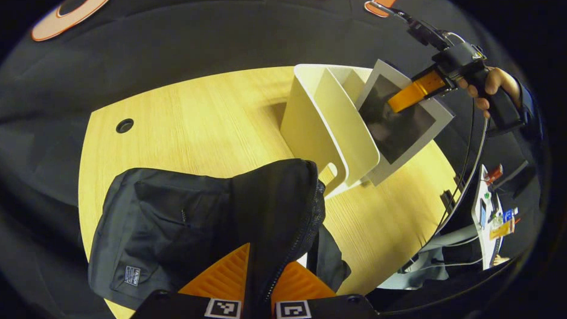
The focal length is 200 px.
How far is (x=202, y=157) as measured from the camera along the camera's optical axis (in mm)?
393

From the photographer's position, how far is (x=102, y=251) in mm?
173

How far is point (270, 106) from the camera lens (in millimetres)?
517

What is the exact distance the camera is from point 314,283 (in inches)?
3.31

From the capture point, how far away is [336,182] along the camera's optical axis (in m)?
0.314

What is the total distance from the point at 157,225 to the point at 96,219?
19.7 centimetres

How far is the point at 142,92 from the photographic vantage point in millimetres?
458

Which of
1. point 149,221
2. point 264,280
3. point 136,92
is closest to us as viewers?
point 264,280

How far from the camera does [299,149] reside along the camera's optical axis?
407 millimetres

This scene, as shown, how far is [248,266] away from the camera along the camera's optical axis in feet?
0.327

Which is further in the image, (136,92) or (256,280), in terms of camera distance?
(136,92)

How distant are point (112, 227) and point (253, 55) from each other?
0.636 m

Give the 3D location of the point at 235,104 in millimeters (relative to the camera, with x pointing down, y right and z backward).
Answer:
(-173, -128, -500)

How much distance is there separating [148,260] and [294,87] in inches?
17.29

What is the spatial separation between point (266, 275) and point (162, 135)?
45.2 centimetres

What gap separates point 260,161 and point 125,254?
0.342 m

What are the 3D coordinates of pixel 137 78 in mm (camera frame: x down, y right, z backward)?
(-286, -412, -401)

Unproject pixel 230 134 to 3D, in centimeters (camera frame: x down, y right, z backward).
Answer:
(-6.9, -12.3, -44.2)

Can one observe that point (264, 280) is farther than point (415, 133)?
No

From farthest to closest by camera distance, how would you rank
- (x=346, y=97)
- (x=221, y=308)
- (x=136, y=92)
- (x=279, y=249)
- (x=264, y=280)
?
1. (x=136, y=92)
2. (x=346, y=97)
3. (x=279, y=249)
4. (x=264, y=280)
5. (x=221, y=308)

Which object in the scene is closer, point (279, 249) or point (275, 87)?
point (279, 249)

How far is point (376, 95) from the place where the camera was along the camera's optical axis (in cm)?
31.8

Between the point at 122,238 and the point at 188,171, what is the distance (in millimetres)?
208
